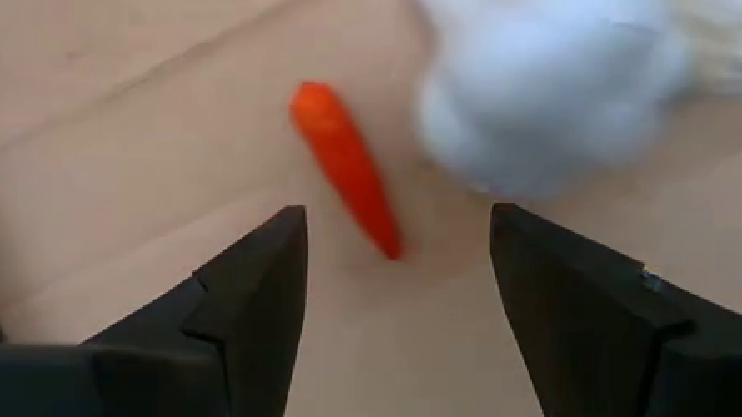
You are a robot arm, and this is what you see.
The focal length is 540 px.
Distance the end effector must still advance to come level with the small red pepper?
Approximately 4.0 cm.
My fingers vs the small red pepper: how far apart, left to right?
Roughly 1.0 cm left for the small red pepper.
